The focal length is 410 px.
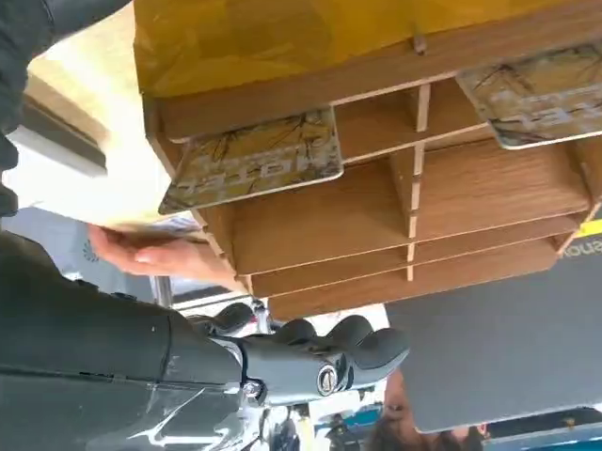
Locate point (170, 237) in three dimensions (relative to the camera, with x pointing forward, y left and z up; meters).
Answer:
(0.572, 0.184, -0.017)

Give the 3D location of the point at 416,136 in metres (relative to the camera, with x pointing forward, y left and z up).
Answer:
(0.175, -0.049, 0.038)

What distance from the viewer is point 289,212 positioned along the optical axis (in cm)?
25.0

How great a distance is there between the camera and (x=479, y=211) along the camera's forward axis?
236 millimetres

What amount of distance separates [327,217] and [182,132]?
0.373 feet

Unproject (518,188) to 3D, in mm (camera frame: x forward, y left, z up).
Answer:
(238, -127, 22)

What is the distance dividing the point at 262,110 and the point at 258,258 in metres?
0.109

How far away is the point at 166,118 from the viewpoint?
16.0cm

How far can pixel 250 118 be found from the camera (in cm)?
15.3

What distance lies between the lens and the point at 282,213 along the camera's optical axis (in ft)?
0.823

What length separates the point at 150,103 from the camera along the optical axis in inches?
6.34

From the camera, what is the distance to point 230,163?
0.136m

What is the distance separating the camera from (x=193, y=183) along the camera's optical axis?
132 mm

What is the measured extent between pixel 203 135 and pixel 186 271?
0.435 metres

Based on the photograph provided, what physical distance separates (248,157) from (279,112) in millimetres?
26

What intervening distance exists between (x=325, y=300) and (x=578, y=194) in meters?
0.165

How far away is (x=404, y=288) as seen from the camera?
0.282 meters
